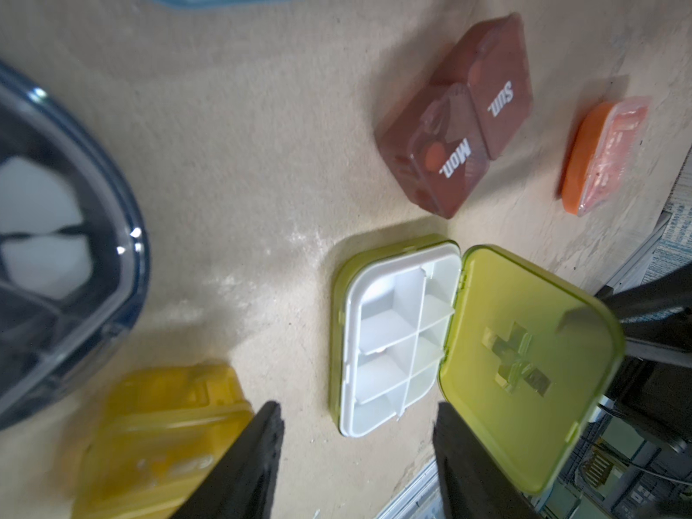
The 3D distance between the point at (531, 405) and the point at (300, 87) comes to 15 cm.
The 3D distance between the point at (667, 120) and the point at (35, 159) comes to 45 cm.
The 3D distance between the point at (657, 148) and the point at (248, 281) comes to 42 cm.
Comparing the point at (667, 120) and the point at (531, 405), the smaller distance from the camera belongs to the point at (531, 405).
In camera coordinates, the point at (248, 281) has a depth of 10 cm.
For the point at (639, 24) versus the point at (657, 148), the deeper object is the point at (657, 148).
The point at (300, 87) appears at a camera distance of 8 cm.
The point at (35, 159) sits 6 cm from the camera.
